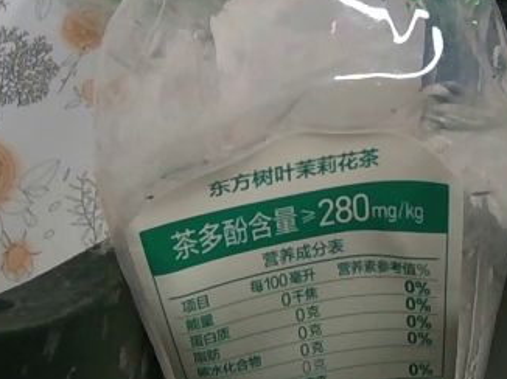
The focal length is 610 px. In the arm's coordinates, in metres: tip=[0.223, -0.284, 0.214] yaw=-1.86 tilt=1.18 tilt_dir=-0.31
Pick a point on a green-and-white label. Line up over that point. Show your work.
Green-and-white label: pixel (297, 289)
Going straight down, the gripper lands at: (327, 194)
Offset right in the image ≈ -0.006 m
Offset up in the image ≈ -0.025 m
Image right, in the arm's axes = (cos(yaw), sin(yaw)) = (cos(-1.86), sin(-1.86)) = (-0.285, -0.958)
Image up, in the arm's axes = (-sin(yaw), cos(yaw)) = (0.958, -0.285)
Move = offset right * image right + offset up * image up = -0.006 * (-0.285, -0.958) + (-0.025) * (0.958, -0.285) = (-0.022, 0.013) m
Target = tip + move = (0.223, -0.284) + (-0.022, 0.013) = (0.201, -0.271) m
Length of the move = sqrt((-0.022)^2 + 0.013^2) = 0.026 m
Lined up before the move (within 0.02 m)? 0.026 >= 0.02, so no
